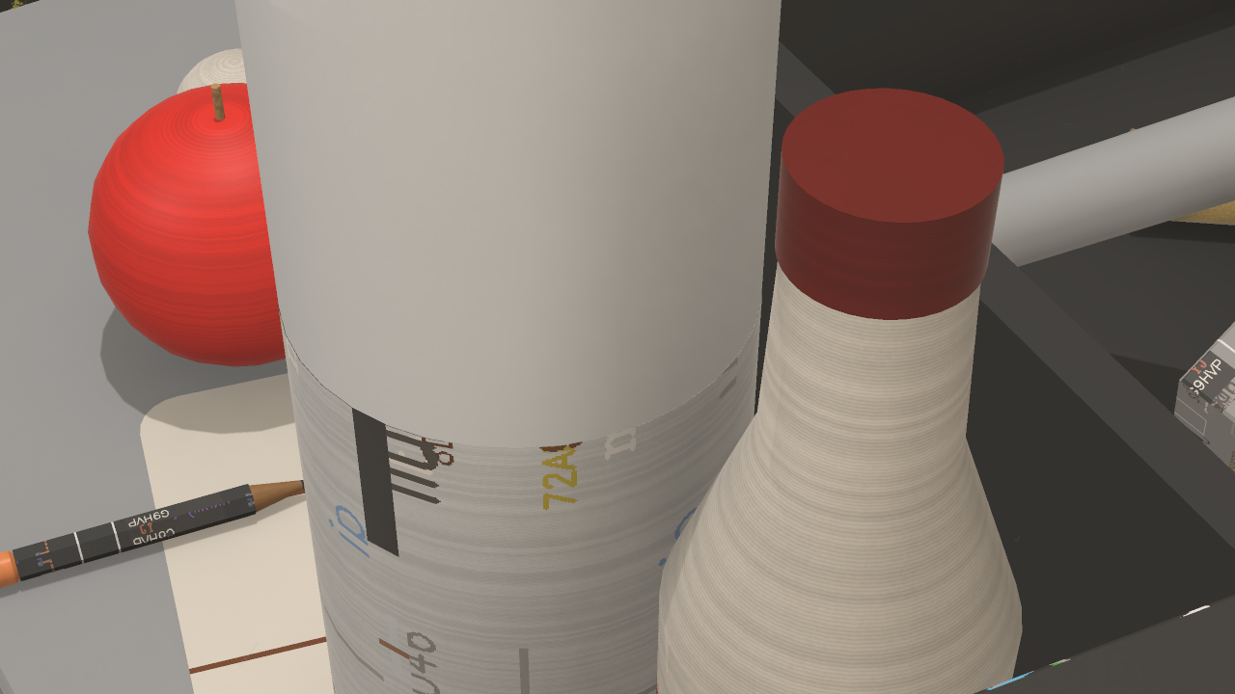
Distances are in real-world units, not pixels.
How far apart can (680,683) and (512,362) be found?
2.32 inches

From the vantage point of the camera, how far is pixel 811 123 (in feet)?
0.931

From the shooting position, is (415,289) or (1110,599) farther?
(1110,599)

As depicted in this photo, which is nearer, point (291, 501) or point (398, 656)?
point (398, 656)

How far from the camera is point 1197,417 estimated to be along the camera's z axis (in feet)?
1.586

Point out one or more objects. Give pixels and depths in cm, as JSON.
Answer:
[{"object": "pencil", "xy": [141, 530], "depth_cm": 52.9}]

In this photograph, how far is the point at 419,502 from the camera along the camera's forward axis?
1.174 ft

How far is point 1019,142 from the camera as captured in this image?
0.660 m

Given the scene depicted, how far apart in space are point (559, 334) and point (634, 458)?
3.5 centimetres

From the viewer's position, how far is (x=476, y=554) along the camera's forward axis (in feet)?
1.190

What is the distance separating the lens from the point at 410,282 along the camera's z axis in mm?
323

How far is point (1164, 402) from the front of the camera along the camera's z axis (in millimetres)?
572

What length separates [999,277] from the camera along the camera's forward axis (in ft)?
1.414

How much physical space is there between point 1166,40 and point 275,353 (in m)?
0.331

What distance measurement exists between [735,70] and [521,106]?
0.037m

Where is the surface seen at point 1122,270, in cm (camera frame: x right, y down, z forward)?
(15.0, -2.3, 61.3)

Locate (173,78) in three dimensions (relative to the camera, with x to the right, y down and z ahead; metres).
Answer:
(-0.148, -0.090, 0.689)

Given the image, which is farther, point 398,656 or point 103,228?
point 103,228
